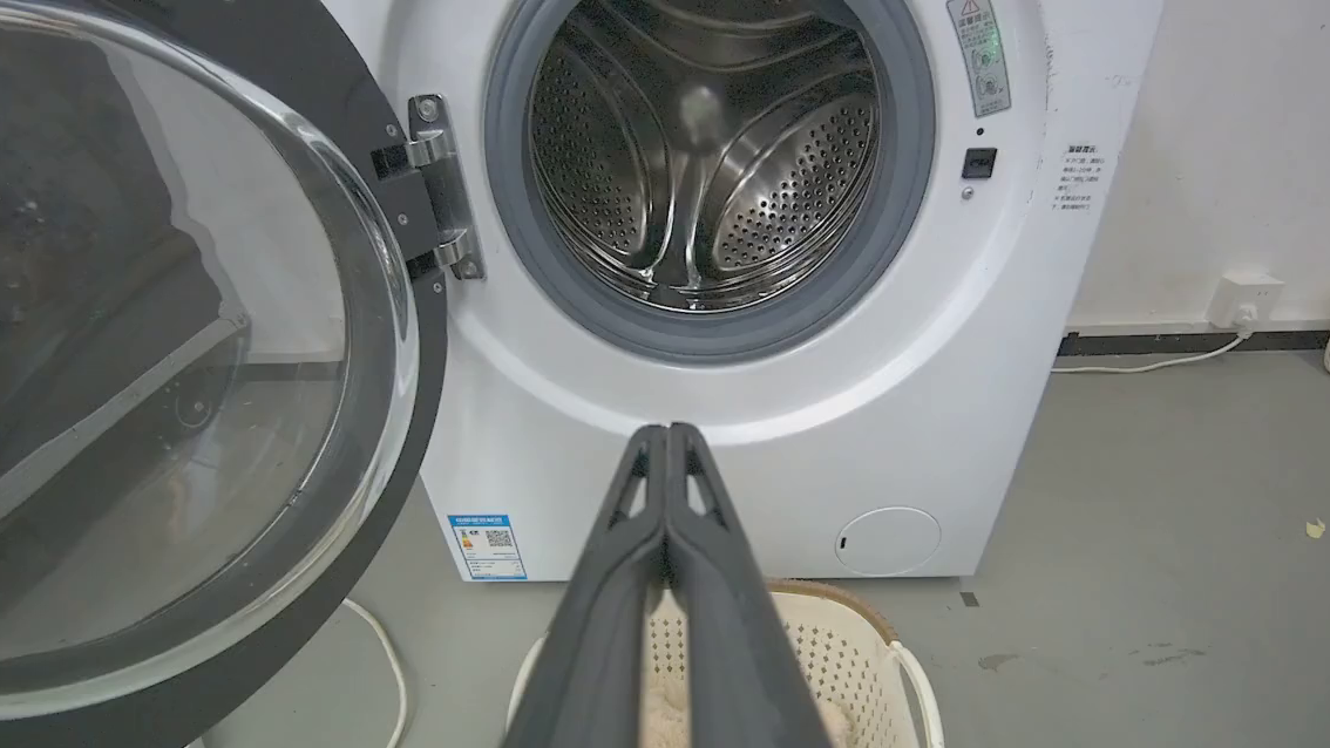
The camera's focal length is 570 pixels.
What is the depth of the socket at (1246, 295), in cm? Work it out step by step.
Actual size: about 10.1 cm
Endpoints: (1233, 327), (1256, 272)
Apparent size = sqrt((1256 - 1233)^2 + (327 - 272)^2) = 60 px
Distance from the camera = focal length * actual size / apparent size = 570 * 10.1 / 60 = 96.0 cm
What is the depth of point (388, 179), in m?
0.39
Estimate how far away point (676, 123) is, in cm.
73.9
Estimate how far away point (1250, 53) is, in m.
0.79
